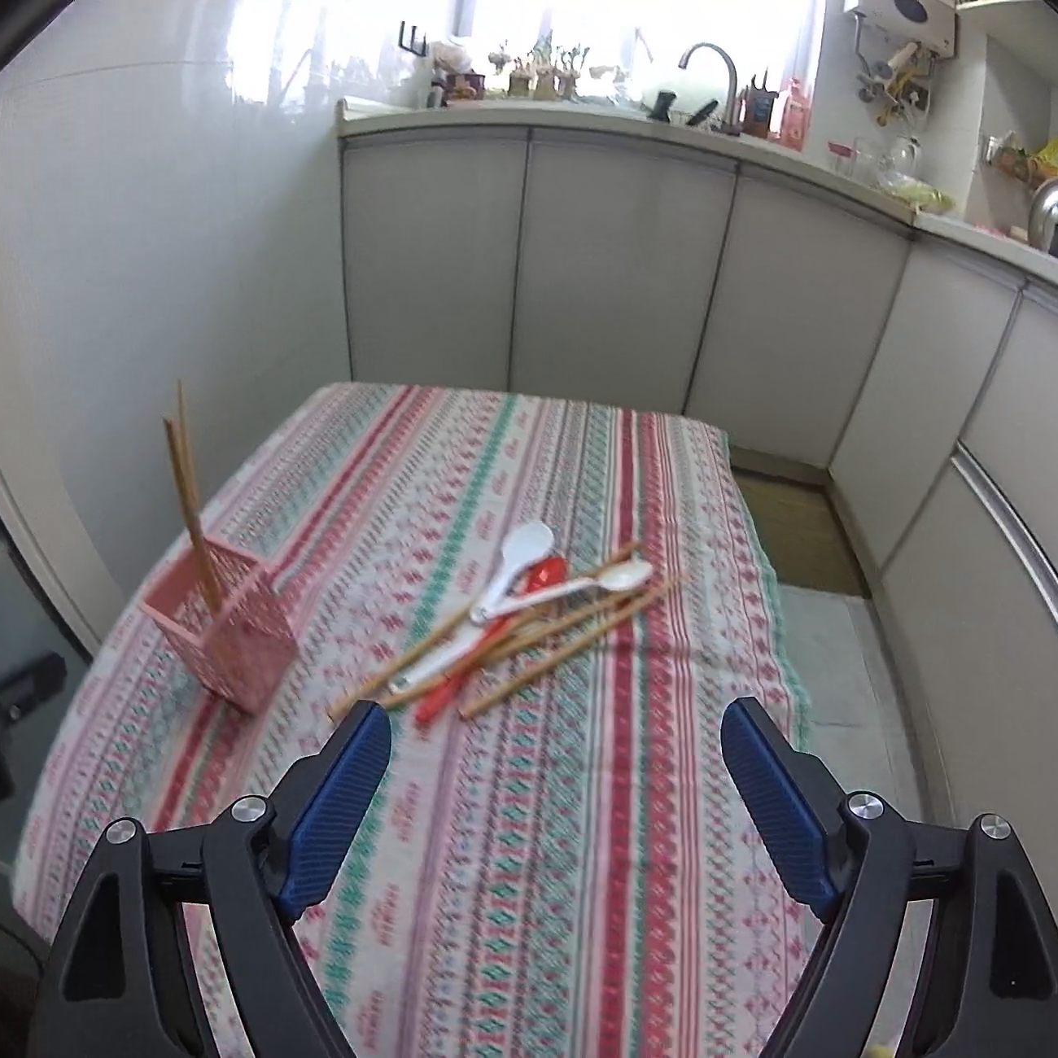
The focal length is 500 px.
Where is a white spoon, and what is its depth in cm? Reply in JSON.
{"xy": [629, 574], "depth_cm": 43.8}
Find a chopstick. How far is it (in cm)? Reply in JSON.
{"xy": [443, 630], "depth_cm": 37.8}
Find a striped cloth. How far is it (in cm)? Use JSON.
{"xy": [557, 876], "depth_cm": 26.5}
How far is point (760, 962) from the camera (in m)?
0.224
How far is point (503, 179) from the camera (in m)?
0.748
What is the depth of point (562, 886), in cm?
26.1
